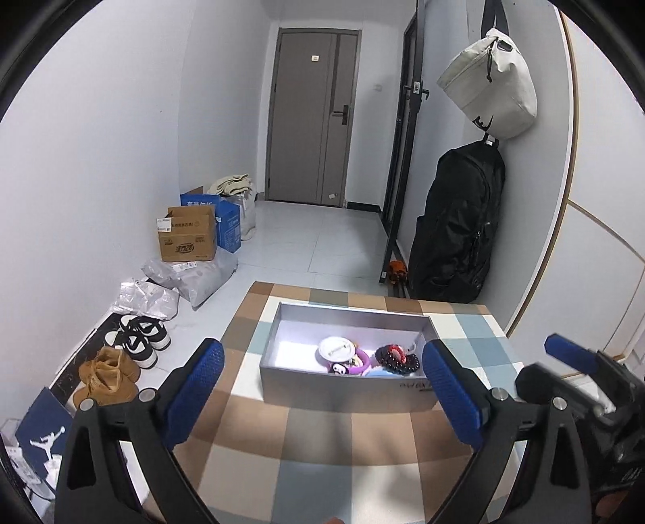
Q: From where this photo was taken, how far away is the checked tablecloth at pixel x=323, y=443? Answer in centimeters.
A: 19.0
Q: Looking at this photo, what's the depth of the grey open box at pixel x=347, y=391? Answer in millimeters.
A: 204
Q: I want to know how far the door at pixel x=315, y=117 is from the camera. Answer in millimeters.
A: 2082
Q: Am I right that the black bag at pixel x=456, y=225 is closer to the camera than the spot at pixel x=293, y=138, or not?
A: yep
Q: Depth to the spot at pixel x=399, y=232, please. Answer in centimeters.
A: 153.0
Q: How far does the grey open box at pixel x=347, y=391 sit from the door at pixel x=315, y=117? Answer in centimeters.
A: 250.0
